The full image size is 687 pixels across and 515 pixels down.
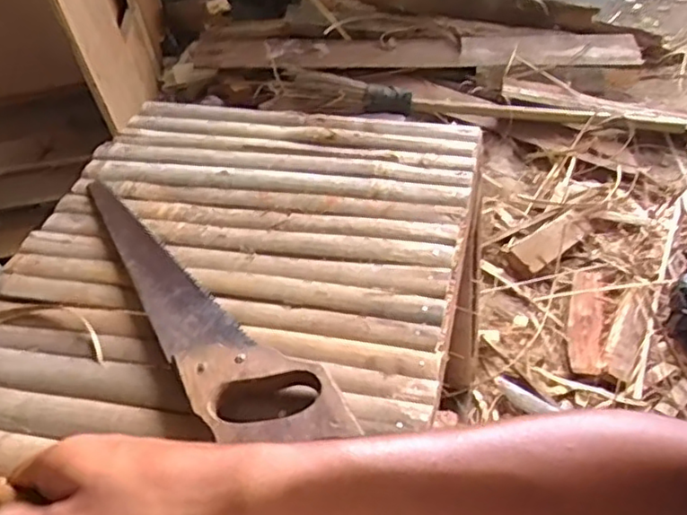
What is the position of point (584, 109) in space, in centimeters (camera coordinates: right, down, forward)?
(53.0, -32.5, 137.6)

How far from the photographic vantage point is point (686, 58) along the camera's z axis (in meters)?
1.583

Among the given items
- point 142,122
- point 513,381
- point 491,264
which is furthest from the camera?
point 491,264

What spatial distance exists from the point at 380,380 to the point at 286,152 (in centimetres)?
30.9

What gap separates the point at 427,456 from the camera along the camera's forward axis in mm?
327

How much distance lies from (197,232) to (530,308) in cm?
64.8

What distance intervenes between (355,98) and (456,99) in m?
0.235

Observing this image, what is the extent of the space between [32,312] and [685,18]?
1.841m

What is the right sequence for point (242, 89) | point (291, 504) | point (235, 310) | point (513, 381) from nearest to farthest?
point (291, 504), point (235, 310), point (513, 381), point (242, 89)

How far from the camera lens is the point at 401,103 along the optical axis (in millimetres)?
1389

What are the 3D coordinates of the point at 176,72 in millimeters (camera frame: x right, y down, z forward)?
(-398, -445, 1584)

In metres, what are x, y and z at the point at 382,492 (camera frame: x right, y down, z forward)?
(0.019, 0.113, 0.320)

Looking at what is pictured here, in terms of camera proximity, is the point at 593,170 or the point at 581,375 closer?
the point at 581,375

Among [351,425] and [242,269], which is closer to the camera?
[351,425]

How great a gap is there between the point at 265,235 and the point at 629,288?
739 millimetres

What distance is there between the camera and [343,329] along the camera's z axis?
53.9 cm

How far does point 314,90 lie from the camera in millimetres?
1341

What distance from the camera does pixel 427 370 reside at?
500mm

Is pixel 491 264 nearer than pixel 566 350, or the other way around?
pixel 566 350

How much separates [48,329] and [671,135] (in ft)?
4.222

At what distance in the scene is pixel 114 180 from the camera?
0.711 m

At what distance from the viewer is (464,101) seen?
1.413 metres

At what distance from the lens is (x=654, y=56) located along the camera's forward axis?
1585 millimetres
